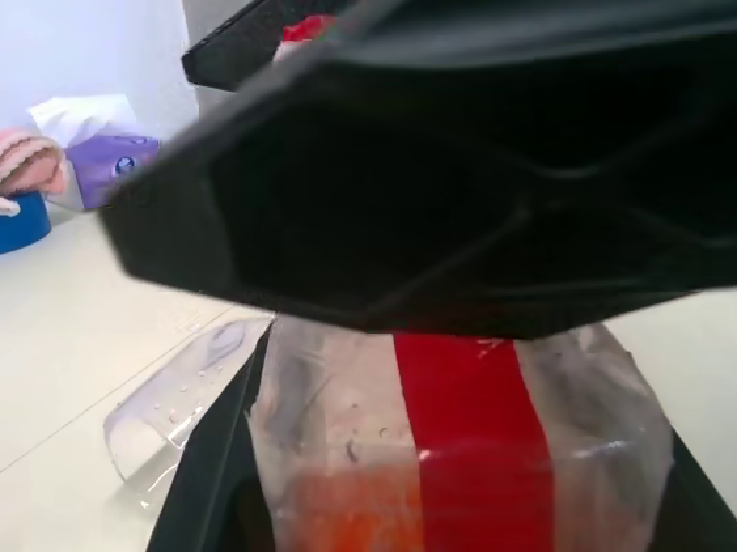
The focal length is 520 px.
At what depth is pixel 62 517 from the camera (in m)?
0.21

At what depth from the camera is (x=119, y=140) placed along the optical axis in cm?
60.8

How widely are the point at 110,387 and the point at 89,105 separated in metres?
0.45

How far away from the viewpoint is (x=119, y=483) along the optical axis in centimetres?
23.0

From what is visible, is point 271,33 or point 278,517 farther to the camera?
point 271,33

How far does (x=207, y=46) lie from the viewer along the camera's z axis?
90 mm

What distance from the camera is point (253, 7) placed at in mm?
88

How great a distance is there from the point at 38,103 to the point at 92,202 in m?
0.13

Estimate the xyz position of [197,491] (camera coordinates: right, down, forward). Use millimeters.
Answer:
(-20, 25, 59)

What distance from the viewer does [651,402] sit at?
64 millimetres

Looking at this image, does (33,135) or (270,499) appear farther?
(33,135)

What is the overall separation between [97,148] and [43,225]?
0.389 feet

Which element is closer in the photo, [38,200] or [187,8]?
[38,200]

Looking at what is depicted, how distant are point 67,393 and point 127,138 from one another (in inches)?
16.50

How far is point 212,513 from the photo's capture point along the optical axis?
0.183ft

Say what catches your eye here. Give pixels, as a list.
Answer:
- wine glass (177, 408)

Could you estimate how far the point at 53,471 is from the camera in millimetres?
237

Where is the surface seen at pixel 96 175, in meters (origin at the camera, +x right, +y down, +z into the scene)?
(-0.307, -0.113, 0.577)
